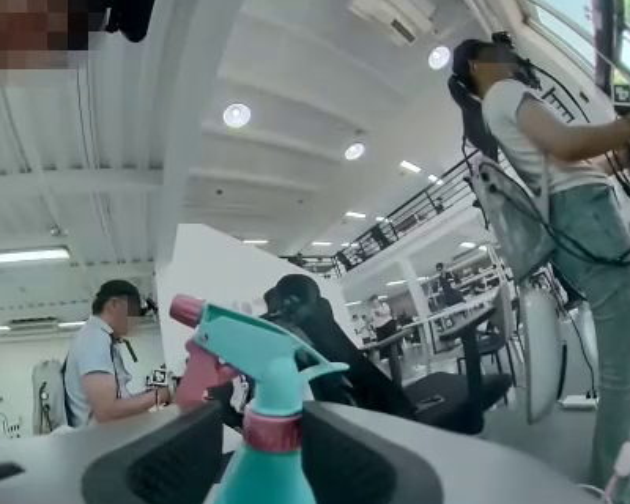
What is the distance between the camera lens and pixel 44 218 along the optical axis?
152.0 centimetres

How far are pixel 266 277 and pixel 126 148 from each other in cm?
354.6

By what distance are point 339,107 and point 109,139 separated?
5.233 metres

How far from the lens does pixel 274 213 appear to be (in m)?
8.219

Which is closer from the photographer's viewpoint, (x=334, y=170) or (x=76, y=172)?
(x=76, y=172)

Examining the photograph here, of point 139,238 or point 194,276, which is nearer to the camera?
point 139,238

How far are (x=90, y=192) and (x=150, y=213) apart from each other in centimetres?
67.9

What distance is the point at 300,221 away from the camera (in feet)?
27.803

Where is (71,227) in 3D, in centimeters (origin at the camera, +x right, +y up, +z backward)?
(-258.6, 37.5, -178.1)

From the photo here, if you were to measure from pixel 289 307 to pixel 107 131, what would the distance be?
1.828 meters

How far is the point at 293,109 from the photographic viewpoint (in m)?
5.123

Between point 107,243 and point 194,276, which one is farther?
point 194,276

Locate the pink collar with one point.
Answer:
[273,433]

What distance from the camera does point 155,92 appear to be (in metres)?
1.238

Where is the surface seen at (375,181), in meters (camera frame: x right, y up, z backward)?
(1.785, 2.040, -7.072)

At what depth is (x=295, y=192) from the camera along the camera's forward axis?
7.683 m

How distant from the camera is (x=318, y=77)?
458.4 centimetres

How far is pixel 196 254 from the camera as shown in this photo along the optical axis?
3.648 m
